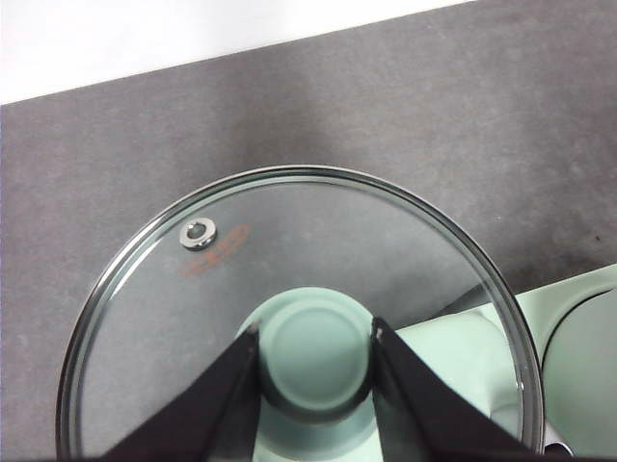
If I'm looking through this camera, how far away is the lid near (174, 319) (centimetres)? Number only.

15

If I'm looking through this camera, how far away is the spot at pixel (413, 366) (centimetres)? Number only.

9

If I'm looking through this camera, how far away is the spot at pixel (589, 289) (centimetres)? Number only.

32

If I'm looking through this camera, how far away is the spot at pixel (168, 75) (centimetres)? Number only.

43

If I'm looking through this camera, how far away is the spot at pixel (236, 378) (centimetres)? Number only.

9

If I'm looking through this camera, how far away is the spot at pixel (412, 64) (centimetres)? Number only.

45

